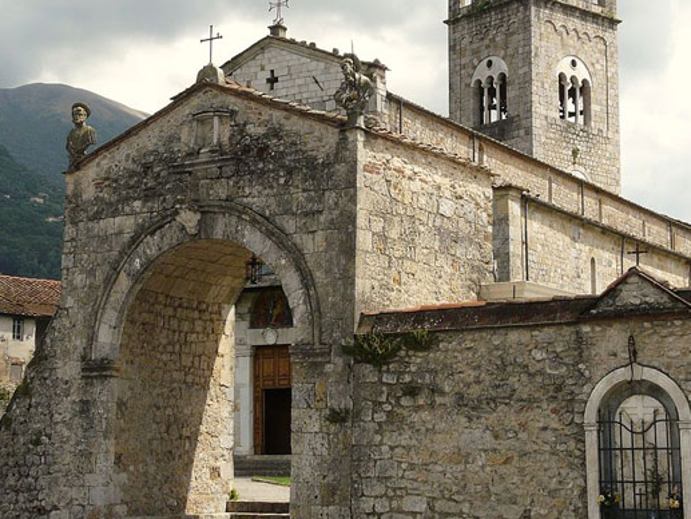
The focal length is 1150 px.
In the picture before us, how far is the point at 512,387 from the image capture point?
517 inches

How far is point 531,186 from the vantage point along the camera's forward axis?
33.6 metres

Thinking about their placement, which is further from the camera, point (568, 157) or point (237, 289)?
point (568, 157)

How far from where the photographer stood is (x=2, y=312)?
45.0 metres

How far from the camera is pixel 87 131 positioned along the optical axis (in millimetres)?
18313

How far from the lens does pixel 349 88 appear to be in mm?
15428

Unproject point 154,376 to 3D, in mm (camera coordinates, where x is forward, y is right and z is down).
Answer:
(17587, -2913, 1782)

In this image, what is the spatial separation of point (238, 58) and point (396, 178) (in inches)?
670

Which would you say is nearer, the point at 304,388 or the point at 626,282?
the point at 626,282

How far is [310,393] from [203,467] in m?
4.11

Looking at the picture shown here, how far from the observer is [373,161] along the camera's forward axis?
15.5 metres

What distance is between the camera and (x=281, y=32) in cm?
3145

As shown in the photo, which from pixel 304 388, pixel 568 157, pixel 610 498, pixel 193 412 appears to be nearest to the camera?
pixel 610 498

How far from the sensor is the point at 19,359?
45.2 metres

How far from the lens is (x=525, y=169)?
111ft

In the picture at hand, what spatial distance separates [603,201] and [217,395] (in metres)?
21.0

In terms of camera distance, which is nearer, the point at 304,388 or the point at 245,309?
the point at 304,388

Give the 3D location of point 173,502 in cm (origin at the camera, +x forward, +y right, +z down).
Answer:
(1755, -263, 369)

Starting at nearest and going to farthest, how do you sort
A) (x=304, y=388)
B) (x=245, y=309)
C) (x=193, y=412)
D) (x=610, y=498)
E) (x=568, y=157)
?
(x=610, y=498) → (x=304, y=388) → (x=193, y=412) → (x=245, y=309) → (x=568, y=157)

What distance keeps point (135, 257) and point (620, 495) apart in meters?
8.01

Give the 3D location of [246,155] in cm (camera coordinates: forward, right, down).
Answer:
(1624, -139, -146)

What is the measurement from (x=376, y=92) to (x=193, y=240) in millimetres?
12302

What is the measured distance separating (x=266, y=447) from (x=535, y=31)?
841 inches
